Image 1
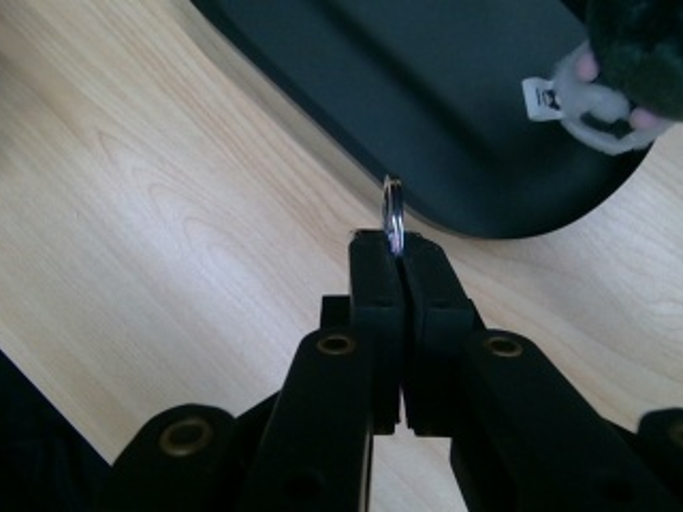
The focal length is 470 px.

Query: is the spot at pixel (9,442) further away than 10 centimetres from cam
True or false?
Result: True.
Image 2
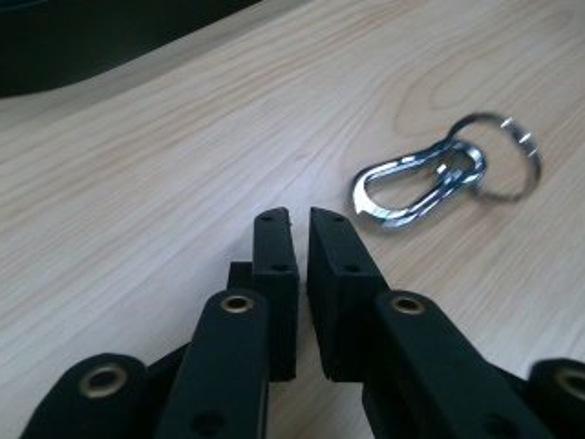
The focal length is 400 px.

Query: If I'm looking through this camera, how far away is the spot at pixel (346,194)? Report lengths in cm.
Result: It's roughly 13.0 centimetres from the lens.
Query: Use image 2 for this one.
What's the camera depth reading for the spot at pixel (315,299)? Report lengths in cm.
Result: Somewhere near 8.9 centimetres.
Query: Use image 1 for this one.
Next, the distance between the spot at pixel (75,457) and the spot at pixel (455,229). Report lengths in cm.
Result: That's roughly 31.7 centimetres.
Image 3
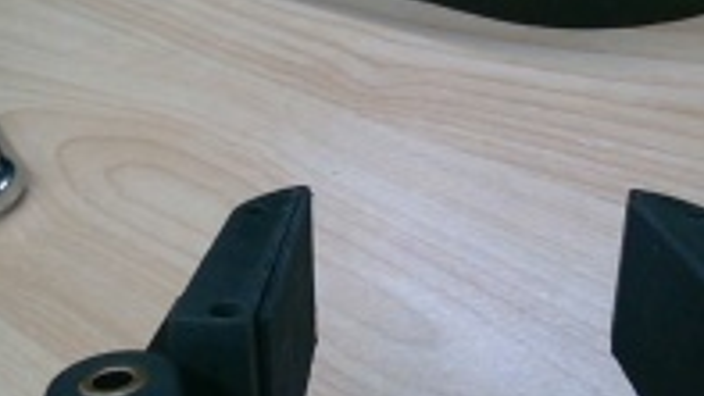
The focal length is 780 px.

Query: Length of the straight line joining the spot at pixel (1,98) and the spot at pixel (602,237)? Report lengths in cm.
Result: Close to 18.3 centimetres.
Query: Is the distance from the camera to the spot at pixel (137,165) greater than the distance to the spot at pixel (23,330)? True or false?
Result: True.
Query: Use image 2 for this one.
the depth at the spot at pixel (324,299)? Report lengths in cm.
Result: Its depth is about 8.2 centimetres.
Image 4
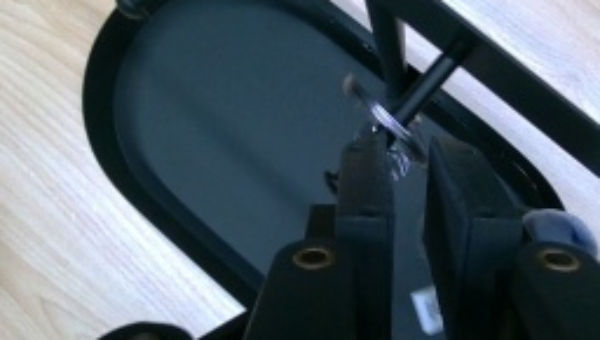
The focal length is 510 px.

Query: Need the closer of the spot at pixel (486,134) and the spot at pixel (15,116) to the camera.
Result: The spot at pixel (486,134), it seems.
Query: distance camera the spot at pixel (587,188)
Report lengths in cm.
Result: Its depth is about 26.6 centimetres.
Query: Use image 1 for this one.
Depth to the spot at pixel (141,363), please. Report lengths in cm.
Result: 27.7 centimetres or so.
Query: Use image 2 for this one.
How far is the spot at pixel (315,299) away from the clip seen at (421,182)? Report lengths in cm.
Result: I get 6.6 centimetres.
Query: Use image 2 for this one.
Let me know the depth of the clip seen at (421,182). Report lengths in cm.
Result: Its depth is about 13.5 centimetres.
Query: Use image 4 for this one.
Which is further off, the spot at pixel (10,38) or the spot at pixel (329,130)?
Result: That's the spot at pixel (10,38).
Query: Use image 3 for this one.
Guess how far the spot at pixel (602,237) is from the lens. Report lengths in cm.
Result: Around 16.1 centimetres.
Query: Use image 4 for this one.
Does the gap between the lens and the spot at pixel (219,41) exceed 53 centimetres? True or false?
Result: False.
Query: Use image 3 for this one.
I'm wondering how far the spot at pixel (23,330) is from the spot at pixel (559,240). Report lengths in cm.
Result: Straight line: 12.1 centimetres.
